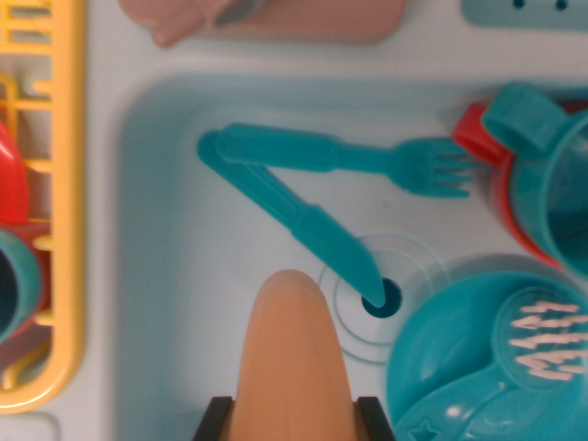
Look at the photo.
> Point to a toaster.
I don't see any toaster in this image.
> Where in the image do you see a red dish, and how far from the camera (in mm)?
(x=482, y=152), 218 mm
> Which is farther from the spot the photo was taken from, the teal fork near (x=367, y=161) or the spot at pixel (x=454, y=15)?
The teal fork near (x=367, y=161).
> Work out how far the spot at pixel (x=427, y=64) is from the camera's viewpoint. (Unit: mm) A rough figure will do.
179 mm.
> At what distance from the camera does the teal knife appear (mm)? A rough figure will do.
246 mm.
> Find the drain and give the pixel.
(x=388, y=308)
